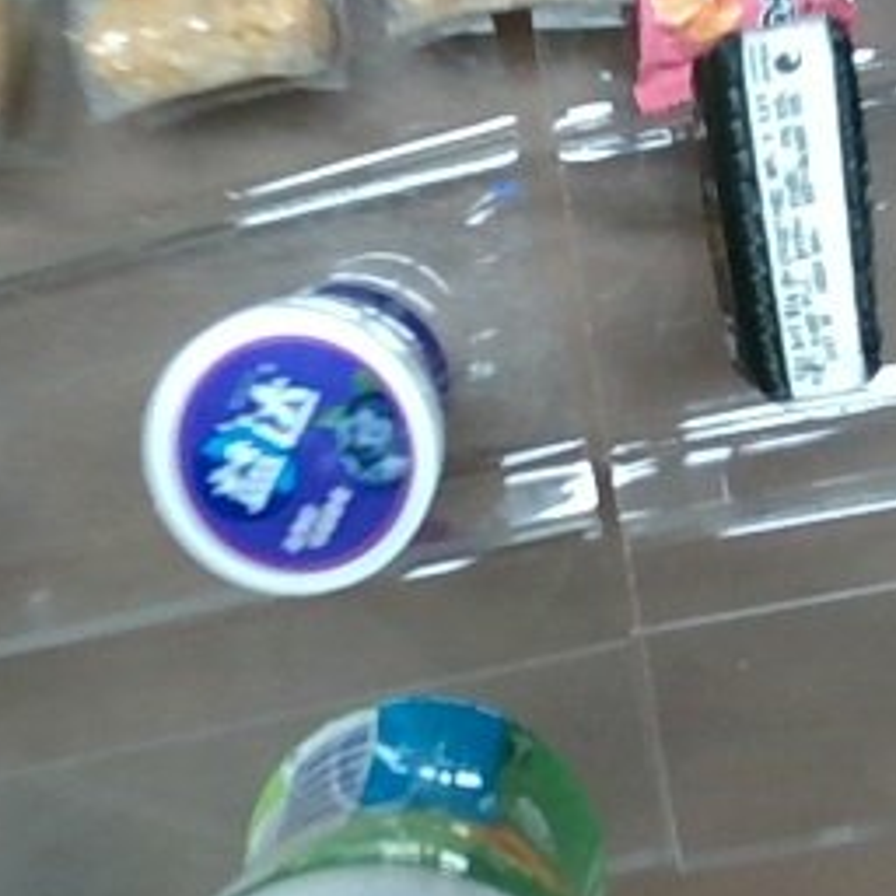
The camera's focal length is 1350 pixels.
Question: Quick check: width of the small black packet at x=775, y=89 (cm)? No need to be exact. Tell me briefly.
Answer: The span of the small black packet at x=775, y=89 from edge to edge is 3 cm.

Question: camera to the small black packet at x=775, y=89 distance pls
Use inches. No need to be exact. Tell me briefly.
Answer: The depth of the small black packet at x=775, y=89 is 10 in.

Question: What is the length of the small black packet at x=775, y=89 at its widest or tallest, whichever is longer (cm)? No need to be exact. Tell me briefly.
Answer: End to end, the small black packet at x=775, y=89 spans about 7 cm.

